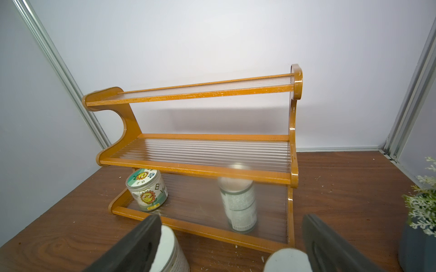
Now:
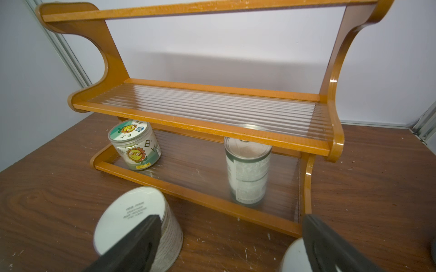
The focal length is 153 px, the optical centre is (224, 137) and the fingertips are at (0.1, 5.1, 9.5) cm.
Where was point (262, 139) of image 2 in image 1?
[244, 175]
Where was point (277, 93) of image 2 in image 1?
[257, 136]
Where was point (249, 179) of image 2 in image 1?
[239, 208]
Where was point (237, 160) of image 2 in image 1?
[228, 193]
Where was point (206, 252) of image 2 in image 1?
out of view
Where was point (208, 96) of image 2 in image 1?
[205, 143]
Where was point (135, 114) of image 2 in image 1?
[148, 164]
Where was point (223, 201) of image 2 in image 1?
[222, 231]
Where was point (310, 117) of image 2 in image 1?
[280, 154]
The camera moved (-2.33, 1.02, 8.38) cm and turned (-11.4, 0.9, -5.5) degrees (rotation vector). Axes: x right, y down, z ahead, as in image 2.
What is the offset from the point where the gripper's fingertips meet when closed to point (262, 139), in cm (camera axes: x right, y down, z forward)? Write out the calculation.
In image 1: (244, 175)
Lens distortion: small
With the camera's turn undone = (244, 175) rotated by (11.4, -0.9, 5.5) degrees = (239, 145)
Parallax in x = 239 - 262 = -23 px
Pixels from centre = 239 - 224 = 15 px
Depth = (focal length * move right - pixels from centre * move ahead) / parallax = (153 * (-2.33) - 15 * 8.38) / (-23) = (-356.49 - 125.7) / (-23) = -482.19 / (-23) = 21.0 cm
Right of the camera = (x - centre x) * depth / focal length = (262 - 224) * 21.0 / 153 = 5.2 cm
Down from the camera = (y - centre y) * depth / focal length = (139 - 137) * 21.0 / 153 = 0.3 cm
From the fingertips = (right, down, depth) - fingertips = (5.2, 0.3, 21.0) - (0.1, 5.1, 9.5) = (5.1, -4.8, 11.5) cm
Would the fingertips close on that exact spot? no
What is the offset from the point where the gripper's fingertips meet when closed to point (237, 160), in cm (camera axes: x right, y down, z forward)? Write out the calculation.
In image 1: (228, 193)
Lens distortion: small
With the camera's turn undone = (228, 193) rotated by (11.4, -0.9, 5.5) degrees = (222, 160)
Parallax in x = 222 - 237 = -15 px
Pixels from centre = 222 - 224 = -2 px
Depth = (focal length * move right - pixels from centre * move ahead) / parallax = (153 * (-2.33) - (-2) * 8.38) / (-15) = (-356.49 - (-16.76)) / (-15) = -339.73 / (-15) = 22.6 cm
Right of the camera: about 2.0 cm
Down from the camera: about 3.2 cm
From the fingertips = (right, down, depth) - fingertips = (2.0, 3.2, 22.6) - (0.1, 5.1, 9.5) = (1.9, -1.9, 13.1) cm
Would the fingertips close on that exact spot? no
